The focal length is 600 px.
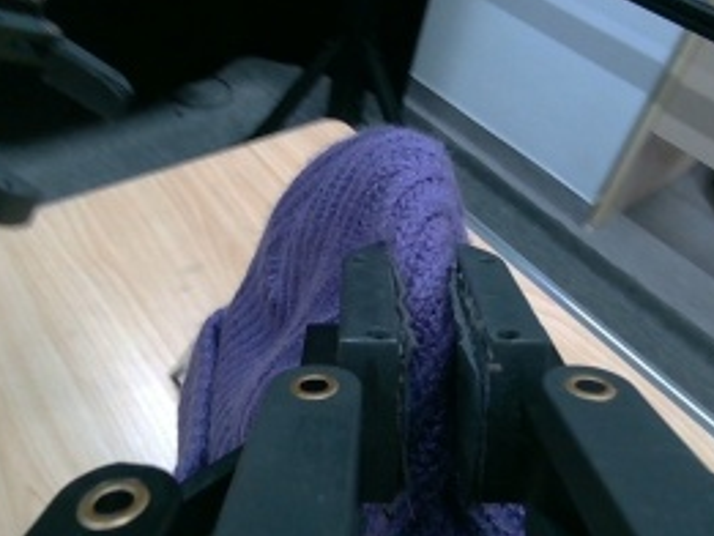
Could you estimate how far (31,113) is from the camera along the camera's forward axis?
1.503m

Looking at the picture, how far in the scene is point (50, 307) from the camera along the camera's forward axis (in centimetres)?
51.9

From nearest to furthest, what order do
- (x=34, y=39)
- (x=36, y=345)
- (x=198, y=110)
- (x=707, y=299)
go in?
(x=34, y=39) < (x=36, y=345) < (x=707, y=299) < (x=198, y=110)

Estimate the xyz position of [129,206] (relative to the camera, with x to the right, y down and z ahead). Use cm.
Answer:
(-23.3, -6.4, 61.5)

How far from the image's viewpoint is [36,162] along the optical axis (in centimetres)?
153.2

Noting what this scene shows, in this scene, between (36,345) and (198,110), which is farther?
(198,110)

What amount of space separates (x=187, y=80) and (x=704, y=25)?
1320mm

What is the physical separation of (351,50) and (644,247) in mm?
943

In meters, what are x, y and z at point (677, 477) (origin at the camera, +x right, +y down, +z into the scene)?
(0.030, 0.019, 0.055)

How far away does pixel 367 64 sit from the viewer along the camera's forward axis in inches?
61.71

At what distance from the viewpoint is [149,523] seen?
54 millimetres

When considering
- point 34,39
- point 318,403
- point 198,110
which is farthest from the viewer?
point 198,110

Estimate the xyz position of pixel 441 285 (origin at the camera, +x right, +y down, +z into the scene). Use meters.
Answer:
(0.014, 0.003, 0.099)

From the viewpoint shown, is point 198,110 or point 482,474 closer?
point 482,474

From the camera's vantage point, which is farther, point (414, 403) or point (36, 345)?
point (36, 345)

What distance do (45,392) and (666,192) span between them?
1.772 meters

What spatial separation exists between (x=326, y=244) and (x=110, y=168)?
5.214ft

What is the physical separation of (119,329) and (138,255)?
0.088 meters

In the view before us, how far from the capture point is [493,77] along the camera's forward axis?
166.9cm

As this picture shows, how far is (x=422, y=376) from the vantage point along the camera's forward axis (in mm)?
92

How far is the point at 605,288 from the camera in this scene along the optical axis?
1454 mm

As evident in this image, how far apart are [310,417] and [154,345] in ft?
1.552

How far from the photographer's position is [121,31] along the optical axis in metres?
1.484
